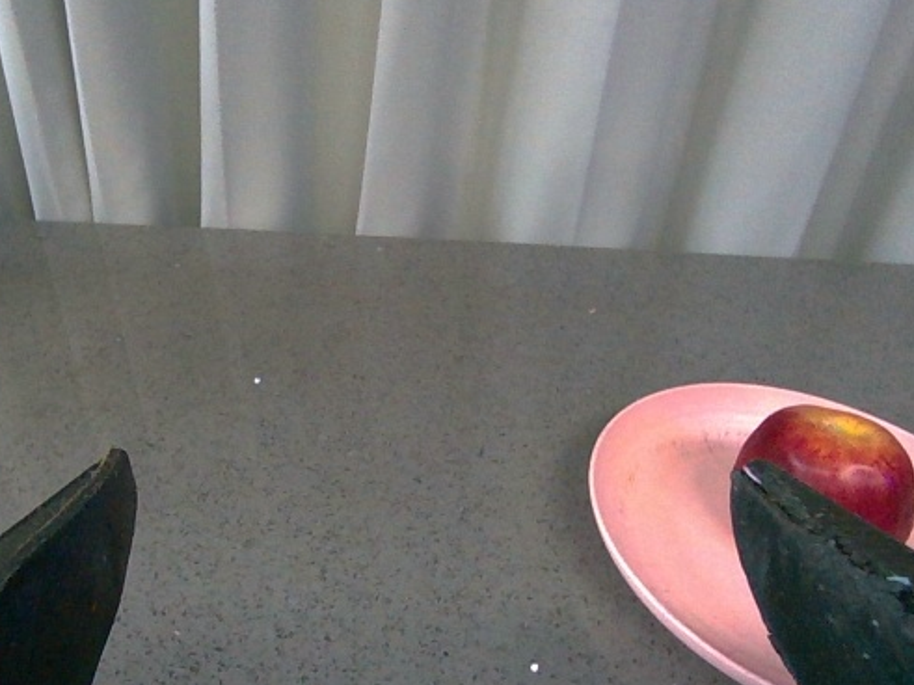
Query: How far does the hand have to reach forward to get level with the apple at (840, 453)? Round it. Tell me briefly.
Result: The apple at (840, 453): 20 centimeters.
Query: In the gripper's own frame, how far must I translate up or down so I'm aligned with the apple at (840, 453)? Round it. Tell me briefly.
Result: The gripper should go 16 centimeters down.
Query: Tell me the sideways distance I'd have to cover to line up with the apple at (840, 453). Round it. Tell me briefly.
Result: Something like 22 centimeters to the right.
